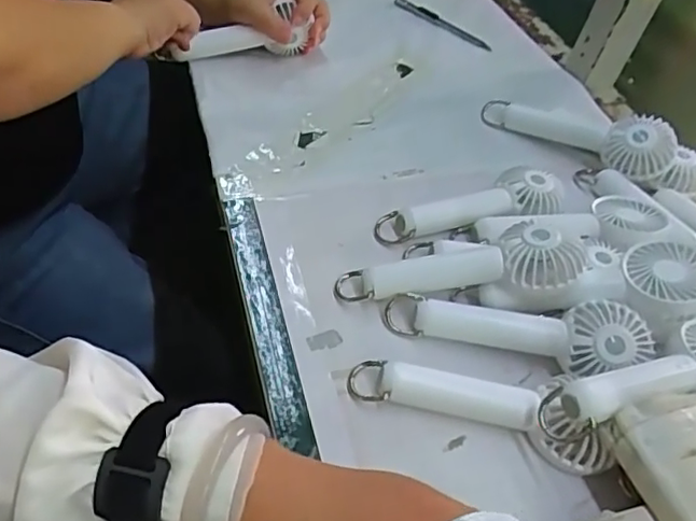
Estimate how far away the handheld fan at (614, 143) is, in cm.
57.5
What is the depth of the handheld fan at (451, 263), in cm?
42.9
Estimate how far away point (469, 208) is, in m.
0.486
